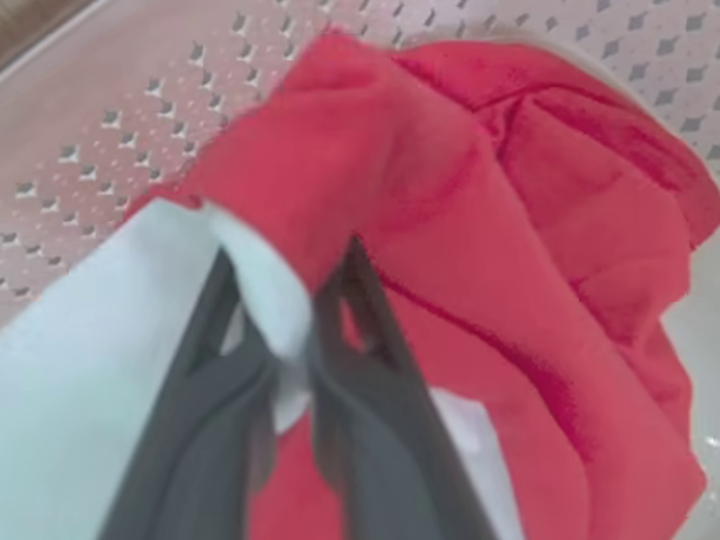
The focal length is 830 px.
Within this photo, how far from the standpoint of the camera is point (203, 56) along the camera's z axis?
0.19 metres

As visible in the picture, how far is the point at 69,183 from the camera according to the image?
0.655 feet

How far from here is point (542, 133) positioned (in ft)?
0.65

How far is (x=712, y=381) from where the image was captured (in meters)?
0.26

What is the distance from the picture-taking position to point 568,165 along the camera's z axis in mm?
199

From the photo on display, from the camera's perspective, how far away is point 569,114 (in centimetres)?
20.4

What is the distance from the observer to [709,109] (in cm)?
21.1

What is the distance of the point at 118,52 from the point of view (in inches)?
6.48
